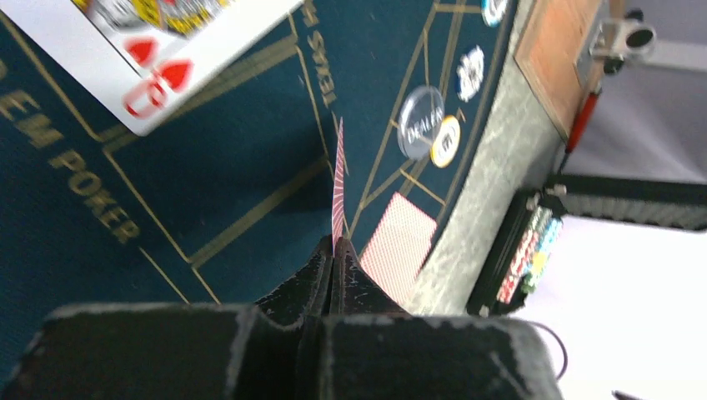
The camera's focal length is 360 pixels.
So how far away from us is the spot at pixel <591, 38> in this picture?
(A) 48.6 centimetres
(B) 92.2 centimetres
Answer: (A)
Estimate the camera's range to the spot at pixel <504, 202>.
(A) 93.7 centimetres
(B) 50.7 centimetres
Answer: (B)
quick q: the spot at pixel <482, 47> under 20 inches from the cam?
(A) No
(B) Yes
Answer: (B)
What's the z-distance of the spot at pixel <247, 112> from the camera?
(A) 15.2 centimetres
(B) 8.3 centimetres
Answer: (A)
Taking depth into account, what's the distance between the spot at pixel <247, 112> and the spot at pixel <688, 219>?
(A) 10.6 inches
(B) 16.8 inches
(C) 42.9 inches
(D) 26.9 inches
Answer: (D)
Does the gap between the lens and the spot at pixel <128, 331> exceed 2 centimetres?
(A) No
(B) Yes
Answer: (B)
